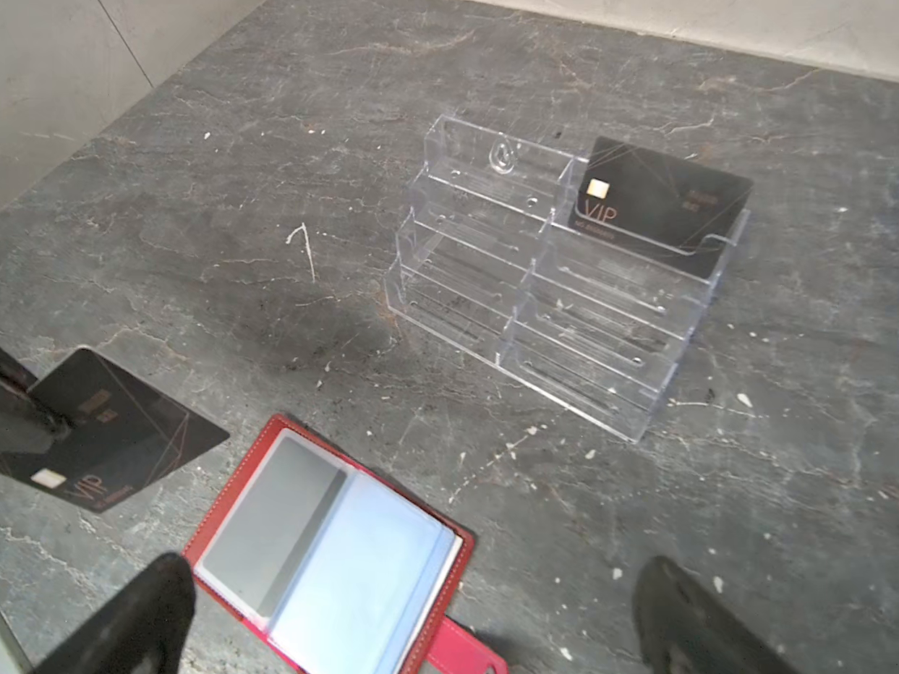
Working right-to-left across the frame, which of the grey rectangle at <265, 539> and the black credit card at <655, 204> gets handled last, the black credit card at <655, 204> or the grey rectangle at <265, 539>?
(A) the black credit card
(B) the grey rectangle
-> (B)
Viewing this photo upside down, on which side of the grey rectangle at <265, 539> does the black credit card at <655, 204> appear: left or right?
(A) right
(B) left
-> (B)
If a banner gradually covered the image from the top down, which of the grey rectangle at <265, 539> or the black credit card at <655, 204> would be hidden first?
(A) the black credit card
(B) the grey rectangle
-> (A)
